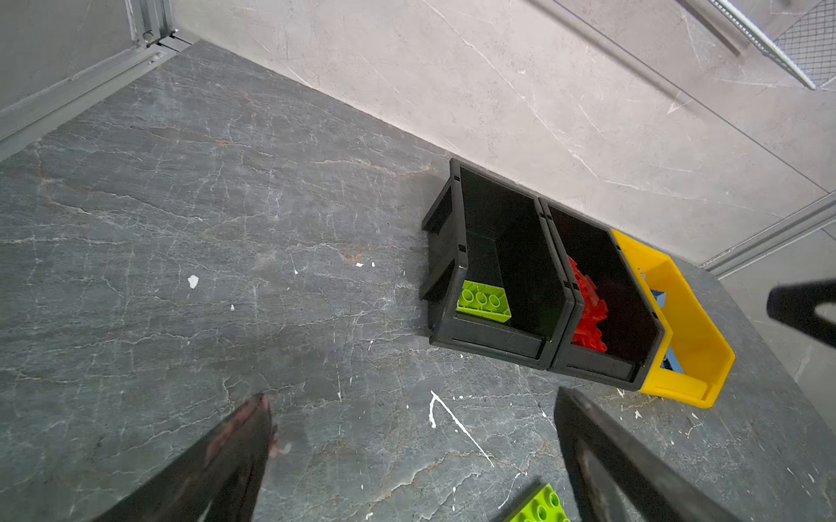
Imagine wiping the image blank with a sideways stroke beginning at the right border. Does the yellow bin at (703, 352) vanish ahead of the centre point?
yes

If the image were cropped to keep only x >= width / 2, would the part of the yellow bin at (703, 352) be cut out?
no

